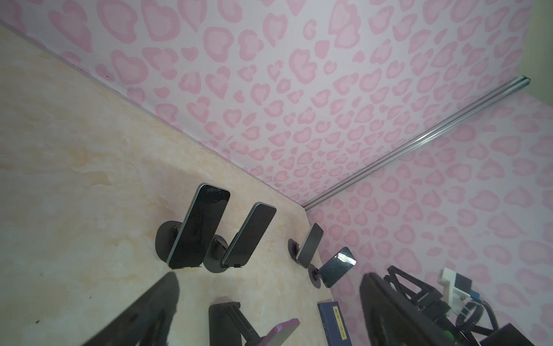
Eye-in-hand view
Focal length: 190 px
The spot at pixel x=209, y=253 appears at a camera distance of 43.8 cm.
The actual distance between the spot at pixel x=464, y=331 and the spot at pixel x=172, y=133 is close to 75.5 cm.
The estimated depth of the spot at pixel x=172, y=133 from the camera is 53.9 cm.
The distance from the camera to the spot at pixel x=464, y=331 is 35.8 cm.
The distance between the lens and the spot at pixel x=269, y=84 is 55.5 cm.
Of the spot at pixel x=274, y=107 and the spot at pixel x=125, y=64, the more remote from the camera is the spot at pixel x=274, y=107.
